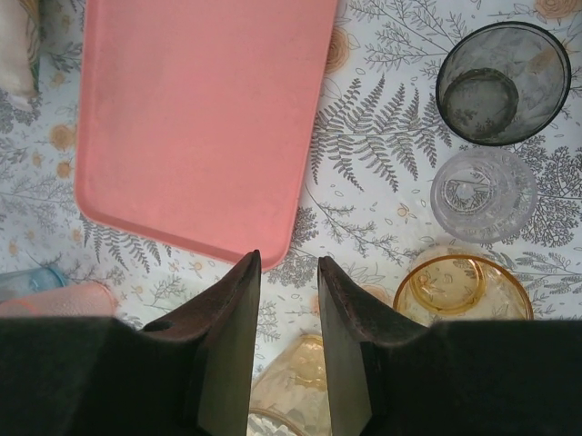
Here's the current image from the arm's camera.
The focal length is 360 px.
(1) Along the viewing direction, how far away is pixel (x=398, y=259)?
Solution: 32.3 centimetres, roughly.
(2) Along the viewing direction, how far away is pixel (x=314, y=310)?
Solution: 35.5 centimetres, roughly.
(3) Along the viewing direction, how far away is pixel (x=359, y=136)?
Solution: 32.0 centimetres, roughly.
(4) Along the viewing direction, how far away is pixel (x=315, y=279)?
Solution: 35.0 centimetres, roughly.
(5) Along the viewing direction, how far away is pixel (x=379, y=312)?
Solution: 8.6 centimetres, roughly.
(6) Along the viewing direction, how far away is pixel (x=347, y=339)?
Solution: 6.9 centimetres, roughly.
